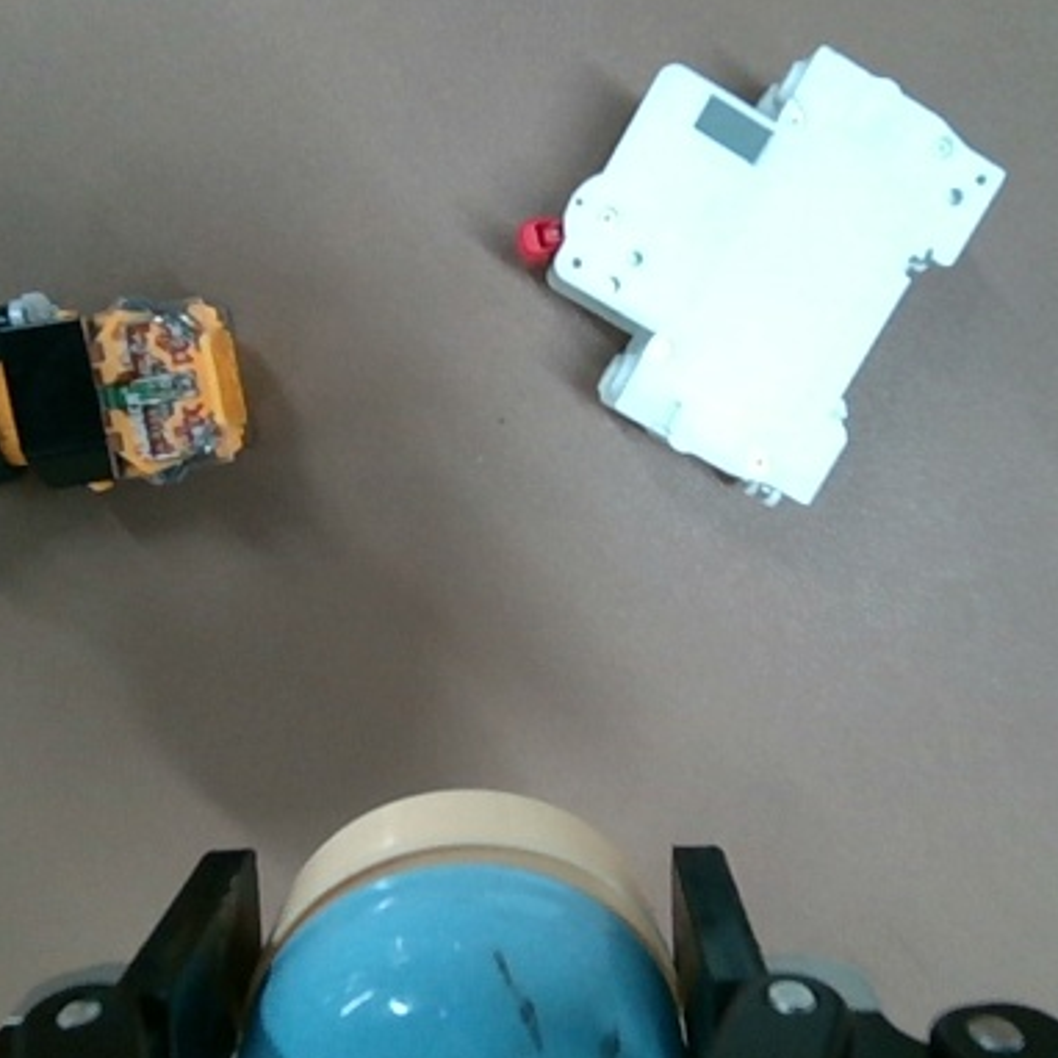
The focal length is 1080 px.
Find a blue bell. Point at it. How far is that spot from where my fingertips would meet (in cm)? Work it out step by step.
Where the fingertips would meet: pixel (462, 893), depth ≈ 16.4 cm
Blue bell: pixel (461, 998), depth ≈ 12.3 cm
Forward = object depth - fingertip depth = 12.3 - 16.4 = -4.1 cm
Right of the fingertips ≈ 0.3 cm
Down from the fingertips ≈ -0.2 cm
Straight-line distance = √(forward² + right² + down²) = √((-4.1)² + 0.3² + (-0.2)²) = 4.1 cm
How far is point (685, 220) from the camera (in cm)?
19.9
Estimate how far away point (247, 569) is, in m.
0.24
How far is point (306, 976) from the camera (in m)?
0.13
